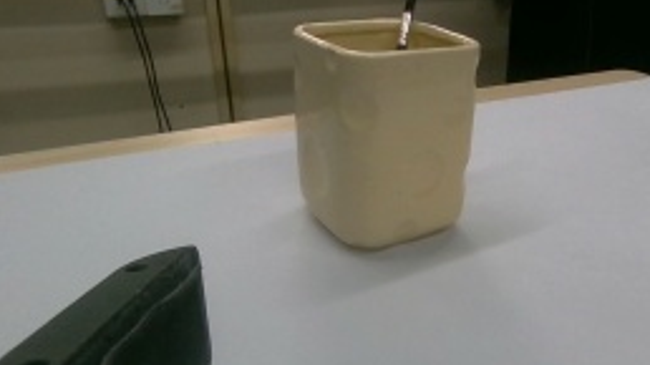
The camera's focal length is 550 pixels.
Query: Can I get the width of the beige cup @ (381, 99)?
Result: 94 millimeters
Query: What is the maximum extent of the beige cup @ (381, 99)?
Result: 134 millimeters
